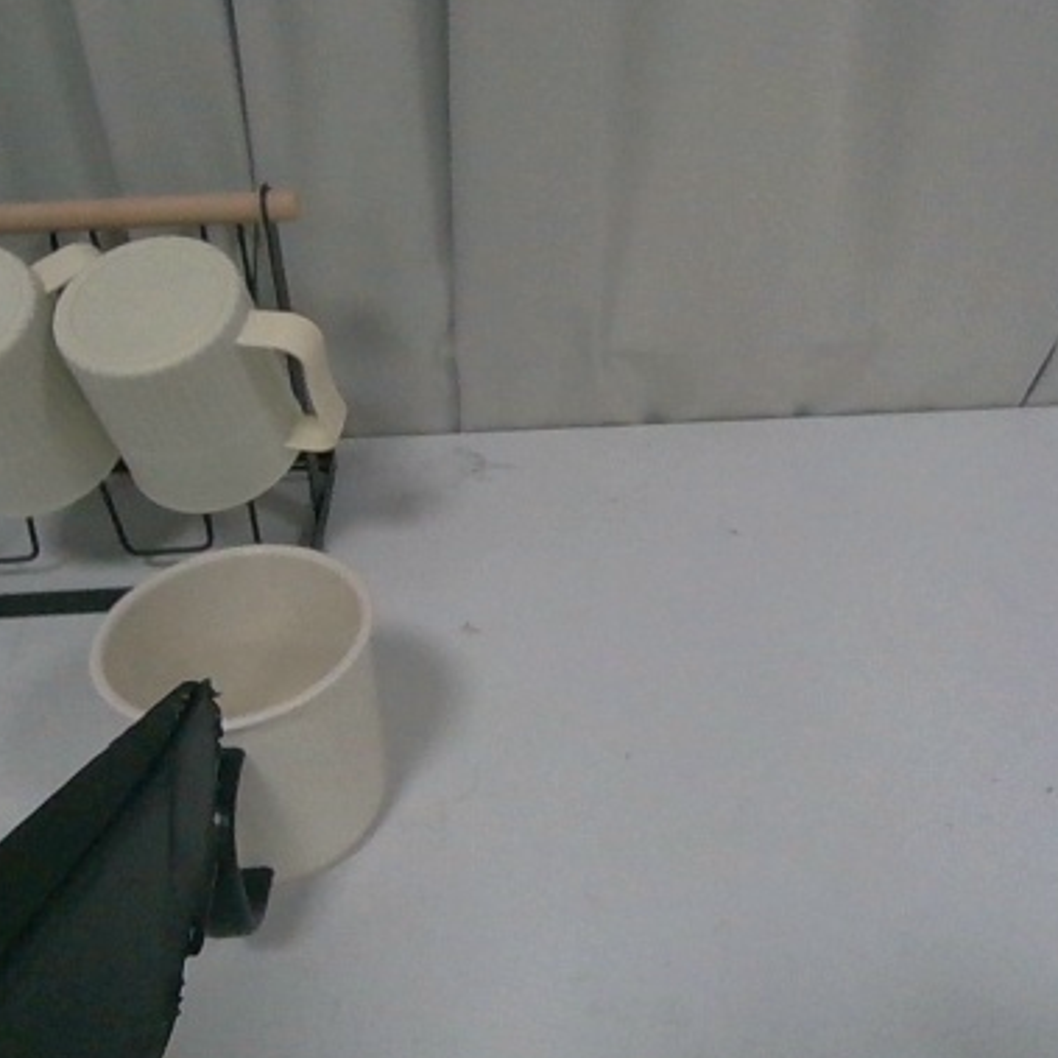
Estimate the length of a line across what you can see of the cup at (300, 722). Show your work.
Actual span ≈ 11.6 cm
Opposite edges: (171, 568), (375, 812)
Span in the image = √((375 − 171)² + (812 − 568)²) = 318 px
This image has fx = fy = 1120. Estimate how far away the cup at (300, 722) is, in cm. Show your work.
Depth = focal length × actual span ÷ span in the image = 1120 × 11.6 ÷ 318 = 40.9 cm
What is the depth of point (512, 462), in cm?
62.7
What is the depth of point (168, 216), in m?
0.49
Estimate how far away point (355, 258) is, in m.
0.57
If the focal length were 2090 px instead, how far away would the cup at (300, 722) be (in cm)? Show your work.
Depth = focal length × actual span ÷ span in the image = 2090 × 11.6 ÷ 318 = 76.2 cm
